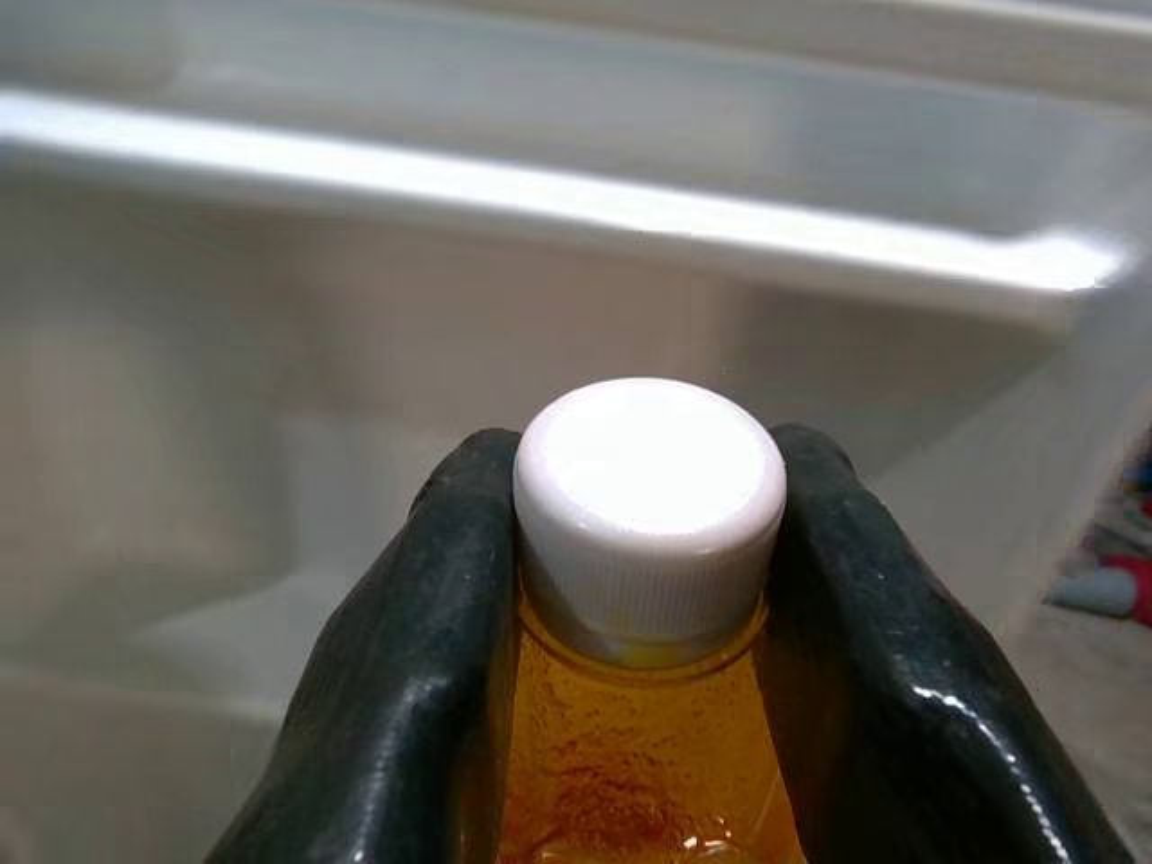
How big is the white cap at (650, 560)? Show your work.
Physical size ≈ 3.2 cm
Edges: (650, 378), (650, 666)
Apparent size = 666 − 378 = 288 px
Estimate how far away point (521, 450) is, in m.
0.077
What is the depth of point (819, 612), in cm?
6.6
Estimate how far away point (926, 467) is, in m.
0.233
